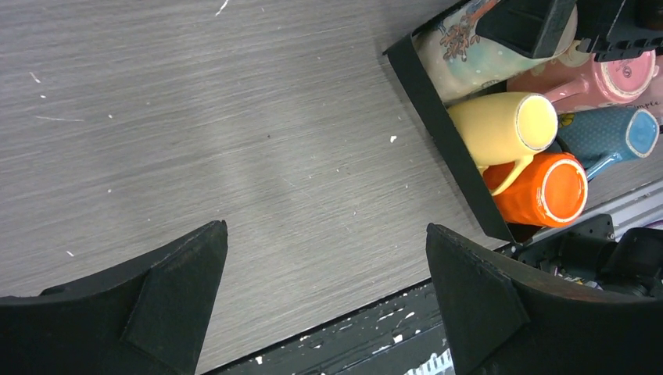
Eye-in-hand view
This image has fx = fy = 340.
**Question:** I wonder which is closer to the gripper fingertips, the orange cup or the blue mug. Use a full sentence.
**Answer:** Of the orange cup and the blue mug, the one closer to the gripper's fingertips is the orange cup.

